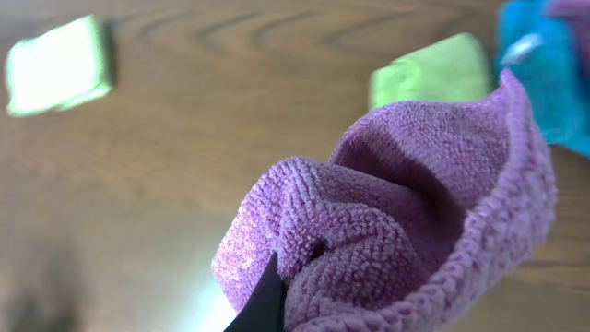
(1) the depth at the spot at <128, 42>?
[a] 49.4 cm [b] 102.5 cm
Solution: [a]
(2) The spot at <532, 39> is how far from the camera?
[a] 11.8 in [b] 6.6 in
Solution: [a]
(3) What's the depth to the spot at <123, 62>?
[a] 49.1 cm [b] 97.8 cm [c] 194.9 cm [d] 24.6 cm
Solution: [a]
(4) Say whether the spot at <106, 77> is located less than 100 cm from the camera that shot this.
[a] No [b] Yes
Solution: [b]
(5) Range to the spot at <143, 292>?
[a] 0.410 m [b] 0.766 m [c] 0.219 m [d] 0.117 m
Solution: [a]
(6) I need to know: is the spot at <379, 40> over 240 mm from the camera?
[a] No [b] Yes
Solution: [b]
